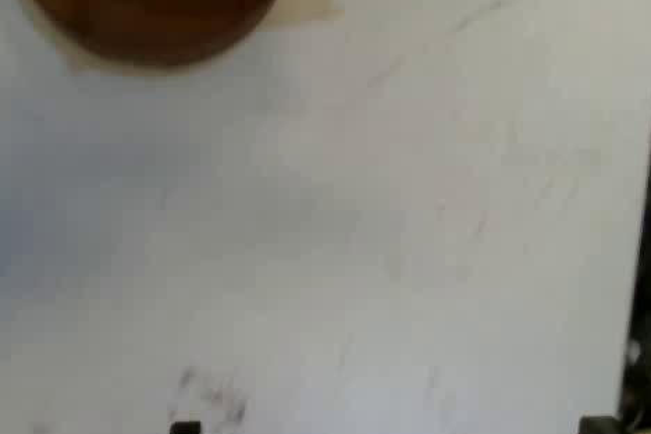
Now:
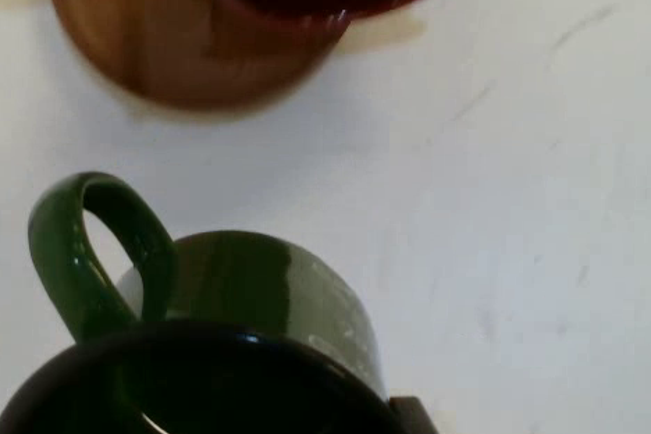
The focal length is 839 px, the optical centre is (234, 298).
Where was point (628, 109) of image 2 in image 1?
[515, 82]
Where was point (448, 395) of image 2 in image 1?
[359, 324]
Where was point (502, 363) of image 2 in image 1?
[409, 296]
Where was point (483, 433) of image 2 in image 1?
[391, 360]
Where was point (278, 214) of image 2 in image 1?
[206, 158]
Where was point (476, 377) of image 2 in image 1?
[385, 308]
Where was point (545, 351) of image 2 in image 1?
[448, 285]
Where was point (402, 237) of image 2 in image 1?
[319, 182]
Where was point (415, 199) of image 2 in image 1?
[331, 150]
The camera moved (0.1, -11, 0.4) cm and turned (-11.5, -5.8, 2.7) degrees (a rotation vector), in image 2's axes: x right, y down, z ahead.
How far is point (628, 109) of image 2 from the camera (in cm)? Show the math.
Match in image 1: (515, 82)
Lens distortion: small
With the camera's turn undone = (515, 82) rotated by (11.5, 5.8, -2.7) degrees = (625, -141)
Disparity in y = -141 − 109 = -250 px
Pixels from centre = -141 − 298 = -439 px
Depth = (focal length × move down − pixels from centre × move ahead) ÷ disparity = (839 × (-11) − (-439) × 0.4) ÷ (-250) = (-9229 − (-175.6)) ÷ (-250) = -9053.4 ÷ (-250) = 36.2 cm
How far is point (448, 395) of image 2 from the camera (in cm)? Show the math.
Match in image 1: (359, 324)
Lens distortion: small
With the camera's turn undone = (359, 324) rotated by (11.5, 5.8, -2.7) degrees = (447, 145)
Disparity in y = 145 − 395 = -250 px
Pixels from centre = 145 − 298 = -153 px
Depth = (focal length × move down − pixels from centre × move ahead) ÷ disparity = (839 × (-11) − (-153) × 0.4) ÷ (-250) = (-9229 − (-61.2)) ÷ (-250) = -9167.8 ÷ (-250) = 36.7 cm
